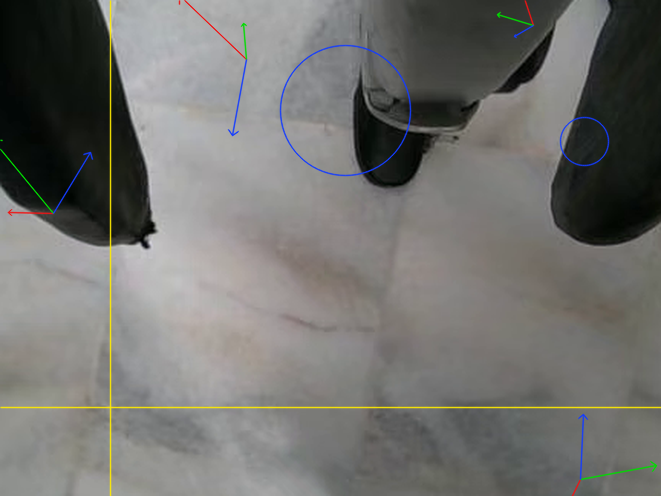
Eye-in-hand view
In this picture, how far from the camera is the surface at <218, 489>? 61.0 cm.
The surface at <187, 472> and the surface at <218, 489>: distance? 3.6 cm.
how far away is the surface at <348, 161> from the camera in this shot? 61.6 cm.
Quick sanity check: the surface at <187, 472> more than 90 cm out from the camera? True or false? False.
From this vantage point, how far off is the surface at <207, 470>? 61.0 cm.
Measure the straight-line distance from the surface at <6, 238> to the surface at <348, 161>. 35.7 cm.
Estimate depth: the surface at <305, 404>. 61.3 cm.
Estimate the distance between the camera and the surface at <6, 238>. 62.4 cm.
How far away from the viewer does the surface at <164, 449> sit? 61.1 cm.
